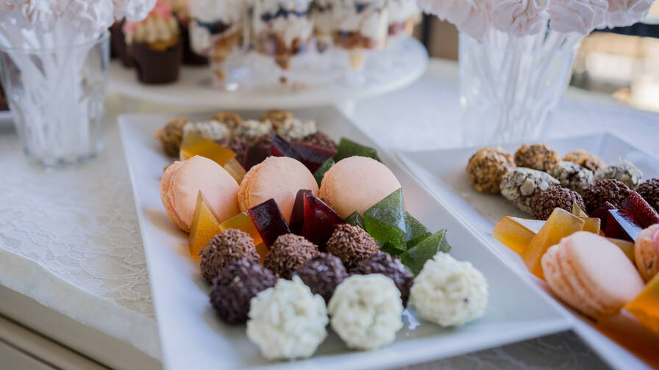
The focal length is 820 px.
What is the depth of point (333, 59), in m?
0.75
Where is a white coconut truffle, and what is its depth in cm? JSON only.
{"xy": [287, 321], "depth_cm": 38.0}
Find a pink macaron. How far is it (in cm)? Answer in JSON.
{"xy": [591, 274], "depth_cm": 40.7}
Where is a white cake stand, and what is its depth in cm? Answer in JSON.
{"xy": [273, 94], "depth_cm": 68.3}
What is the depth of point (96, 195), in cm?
58.3
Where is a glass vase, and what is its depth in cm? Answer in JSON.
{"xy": [57, 99], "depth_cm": 60.1}
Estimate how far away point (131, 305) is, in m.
0.46
